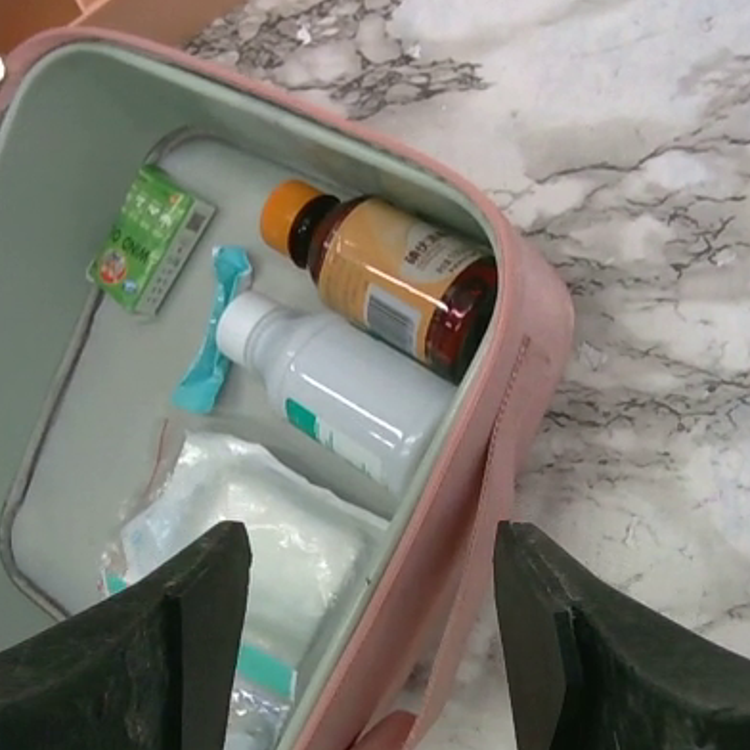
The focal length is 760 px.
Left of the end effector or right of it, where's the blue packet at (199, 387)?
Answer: left
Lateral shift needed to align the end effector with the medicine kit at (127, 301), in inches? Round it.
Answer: left by 4 in
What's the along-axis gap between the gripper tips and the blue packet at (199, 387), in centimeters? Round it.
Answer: 14 cm
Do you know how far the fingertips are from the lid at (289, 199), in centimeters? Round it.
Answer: 17 cm
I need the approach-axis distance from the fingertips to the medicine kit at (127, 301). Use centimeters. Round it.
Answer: 18 cm
